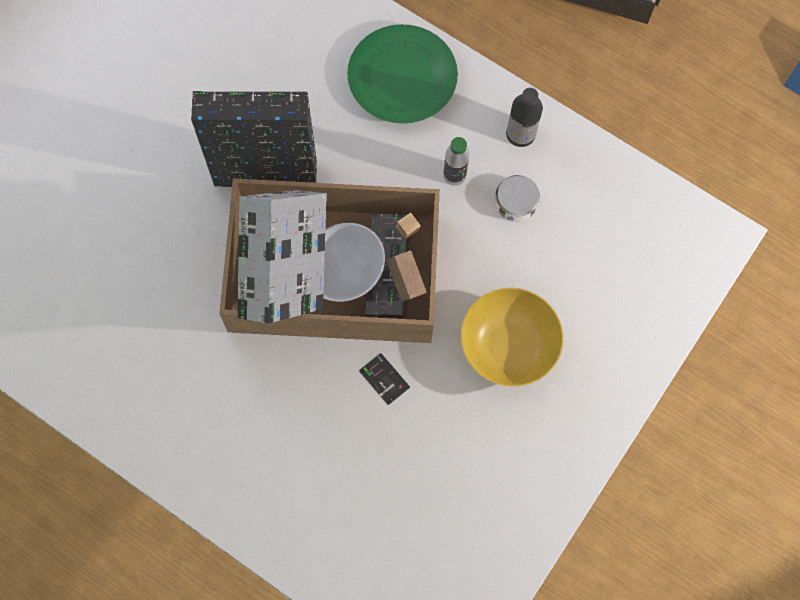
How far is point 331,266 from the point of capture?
222.1cm

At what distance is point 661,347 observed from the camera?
88.66 inches

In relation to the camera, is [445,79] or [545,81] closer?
[445,79]

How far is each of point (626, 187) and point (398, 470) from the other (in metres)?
0.709

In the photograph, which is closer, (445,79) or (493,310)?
(493,310)

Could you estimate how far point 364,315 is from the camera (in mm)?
2262

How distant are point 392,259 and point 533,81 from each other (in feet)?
4.806

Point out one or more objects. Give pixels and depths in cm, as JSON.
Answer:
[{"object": "bottle", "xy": [456, 162], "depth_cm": 224.7}]

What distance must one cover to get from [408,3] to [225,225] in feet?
4.764

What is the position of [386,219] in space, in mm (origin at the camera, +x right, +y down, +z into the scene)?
(-25, -149, 2240)

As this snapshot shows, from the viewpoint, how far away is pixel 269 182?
221.5 cm

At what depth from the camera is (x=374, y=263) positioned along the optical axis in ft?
7.208

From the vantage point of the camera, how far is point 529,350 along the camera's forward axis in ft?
7.360

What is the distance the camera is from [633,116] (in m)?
3.422

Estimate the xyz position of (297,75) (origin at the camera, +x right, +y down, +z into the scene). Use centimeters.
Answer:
(-20.5, -44.9, 241.4)

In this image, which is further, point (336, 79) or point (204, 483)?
point (336, 79)

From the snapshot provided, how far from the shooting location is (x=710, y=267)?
230.1cm

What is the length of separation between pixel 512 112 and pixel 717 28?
149.1cm
